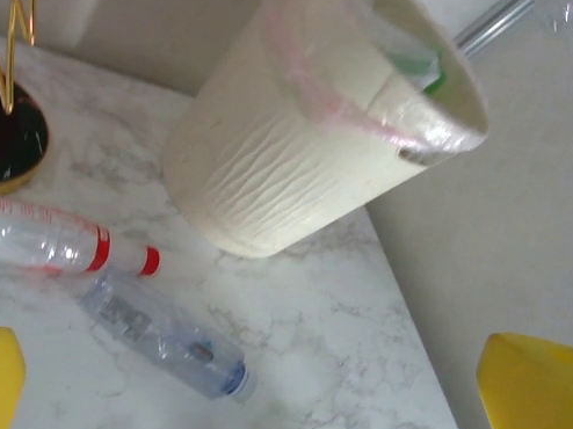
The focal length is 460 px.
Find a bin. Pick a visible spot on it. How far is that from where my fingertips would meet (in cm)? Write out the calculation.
Where the fingertips would meet: at (250, 354), depth ~ 9.5 cm
Bin: at (270, 180), depth ~ 46.3 cm
Ahead = object depth - fingertip depth = 46.3 - 9.5 = 36.8 cm
Right of the fingertips ~ 2.5 cm
Down from the fingertips ~ -6.3 cm
Total distance = sqrt(ahead**2 + right**2 + down**2) = sqrt(36.8**2 + 2.5**2 + (-6.3)**2) = 37.4 cm
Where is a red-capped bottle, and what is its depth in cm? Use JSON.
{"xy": [16, 235], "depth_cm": 35.8}
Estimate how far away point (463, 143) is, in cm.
39.5
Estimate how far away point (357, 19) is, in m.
0.35
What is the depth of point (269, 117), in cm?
42.7
